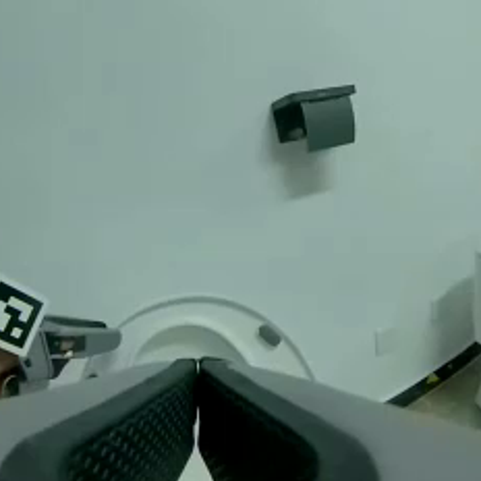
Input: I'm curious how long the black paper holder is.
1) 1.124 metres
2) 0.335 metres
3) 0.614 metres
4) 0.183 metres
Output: 4) 0.183 metres
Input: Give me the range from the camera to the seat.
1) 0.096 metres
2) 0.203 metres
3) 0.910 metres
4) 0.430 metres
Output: 4) 0.430 metres
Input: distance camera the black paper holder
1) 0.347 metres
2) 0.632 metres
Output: 2) 0.632 metres
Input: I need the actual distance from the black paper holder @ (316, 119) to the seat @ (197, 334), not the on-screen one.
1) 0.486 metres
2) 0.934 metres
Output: 1) 0.486 metres
